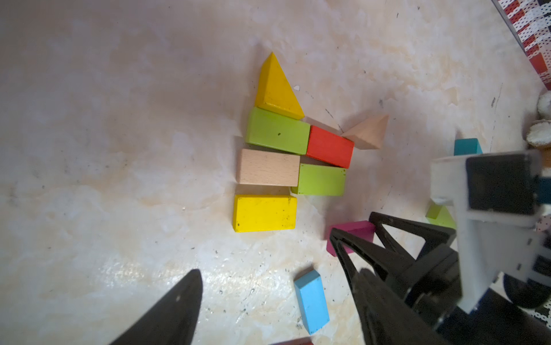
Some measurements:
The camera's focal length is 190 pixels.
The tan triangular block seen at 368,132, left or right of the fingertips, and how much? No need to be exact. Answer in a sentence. The sideways correction needed to align the end effector with the tan triangular block seen at 368,132 is 10 centimeters right.
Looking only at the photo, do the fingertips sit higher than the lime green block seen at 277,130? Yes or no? No.
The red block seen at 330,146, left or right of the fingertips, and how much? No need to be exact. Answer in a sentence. The sideways correction needed to align the end effector with the red block seen at 330,146 is 6 centimeters right.
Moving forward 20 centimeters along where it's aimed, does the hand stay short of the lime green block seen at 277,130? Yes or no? no
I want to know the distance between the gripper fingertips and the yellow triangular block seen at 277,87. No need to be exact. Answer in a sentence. Measured at the fingertips, my distance to the yellow triangular block seen at 277,87 is 13 centimeters.
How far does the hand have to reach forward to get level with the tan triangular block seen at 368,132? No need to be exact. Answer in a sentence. The axial distance from the jaws to the tan triangular block seen at 368,132 is 14 centimeters.
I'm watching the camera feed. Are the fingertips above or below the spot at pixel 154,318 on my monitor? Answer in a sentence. The fingertips appear above the spot at pixel 154,318 in the photo.
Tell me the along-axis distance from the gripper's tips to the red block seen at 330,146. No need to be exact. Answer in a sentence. Only counting the approach direction, the red block seen at 330,146 is forward of the fingertip plane by 13 centimeters.
